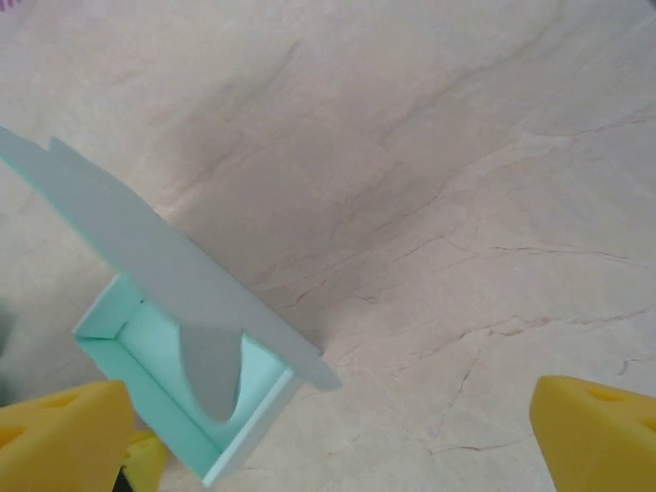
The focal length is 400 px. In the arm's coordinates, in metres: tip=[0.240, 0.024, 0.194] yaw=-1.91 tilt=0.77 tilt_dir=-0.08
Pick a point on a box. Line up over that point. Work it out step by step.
Box: at (144, 343)
Spot straight below the gripper: (396, 376)
Error right in the picture ≈ -0.197 m
Error up in the picture ≈ 0.025 m
Picture right, in the arm's axes = (cos(yaw), sin(yaw)) = (cos(-1.91), sin(-1.91)) = (-0.333, -0.943)
Picture up, in the arm's axes = (-sin(yaw), cos(yaw)) = (0.943, -0.333)
Move = error right × picture right + error up × picture up = -0.197 × (-0.333, -0.943) + 0.025 × (0.943, -0.333) = (0.089, 0.177) m
Target = tip + move = (0.240, 0.024) + (0.089, 0.177) = (0.329, 0.201) m
Distance to move = √(0.089² + 0.177²) = 0.198 m
Lined up before the move (within 0.02 m)? 0.198 ≥ 0.02, so no
